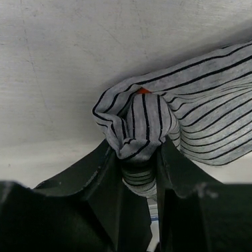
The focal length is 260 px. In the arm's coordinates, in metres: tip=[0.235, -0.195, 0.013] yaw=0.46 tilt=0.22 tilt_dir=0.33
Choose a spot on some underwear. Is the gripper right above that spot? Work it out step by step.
Underwear: pixel (251, 105)
Going straight down, the gripper lands at: (141, 131)
Offset right in the picture ≈ 0.063 m
Offset up in the picture ≈ 0.010 m
Picture right, in the arm's axes = (cos(yaw), sin(yaw)) = (cos(0.46), sin(0.46)) = (0.896, 0.444)
Picture up, in the arm's axes = (-sin(yaw), cos(yaw)) = (-0.444, 0.896)
Move = offset right × picture right + offset up × picture up = 0.063 × (0.896, 0.444) + 0.010 × (-0.444, 0.896) = (0.052, 0.037) m
Goal = tip + move = (0.235, -0.195) + (0.052, 0.037) = (0.287, -0.158) m
Length of the move = √(0.052² + 0.037²) = 0.064 m
Lined up (within 0.02 m)? 0.064 ≥ 0.02, so no
